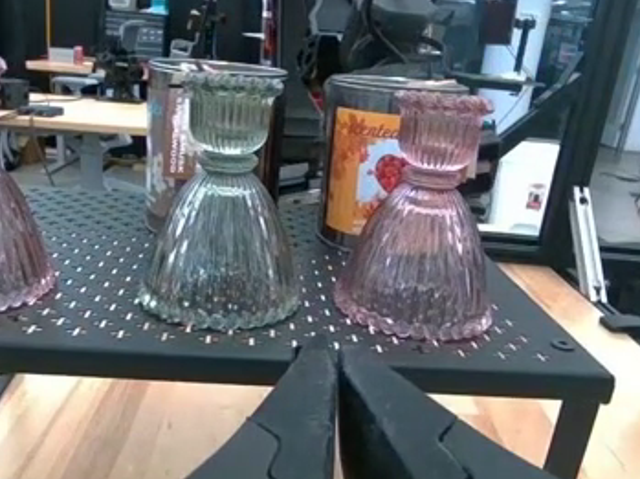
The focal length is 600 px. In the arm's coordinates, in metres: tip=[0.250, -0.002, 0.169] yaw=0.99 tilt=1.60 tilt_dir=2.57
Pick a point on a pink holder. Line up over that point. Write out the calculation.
Pink holder: at (411, 287)
Spot straight below the gripper: below the image
Offset right in the image ~ 0.042 m
Offset up in the image ~ 0.124 m
Image right, in the arm's axes = (cos(yaw), sin(yaw)) = (cos(0.99), sin(0.99)) = (0.549, 0.836)
Image up, in the arm's axes = (-sin(yaw), cos(yaw)) = (-0.836, 0.549)
Move = offset right * image right + offset up * image up = 0.042 * (0.549, 0.836) + 0.124 * (-0.836, 0.549) = (-0.081, 0.103) m
Goal = tip + move = (0.250, -0.002) + (-0.081, 0.103) = (0.169, 0.101) m
Distance to move = sqrt((-0.081)**2 + 0.103**2) = 0.131 m
Lined up before moving (within 0.02 m)? 0.131 >= 0.02, so no
